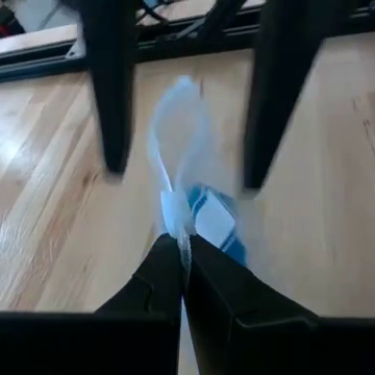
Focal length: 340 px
**Tell me the distance from the viewpoint to the point at (6, 136). Reply in plain English.**
Somewhere near 44.9 cm.

**Tell me the distance from the viewpoint to the point at (347, 158). Reply in plain English.**
Somewhere near 30.6 cm.

**Tell me the distance from the viewpoint to the point at (257, 103). Reply in plain English.**
Somewhere near 8.9 cm.

**Tell me the distance from the viewpoint to the point at (263, 129). Reply in plain English.**
Somewhere near 9.0 cm.

**Tell me the distance from the viewpoint to the point at (251, 16). Reply in plain English.**
Somewhere near 46.2 cm.

**Tell me the distance from the viewpoint to the point at (80, 53). Reply in plain English.**
Somewhere near 50.8 cm.

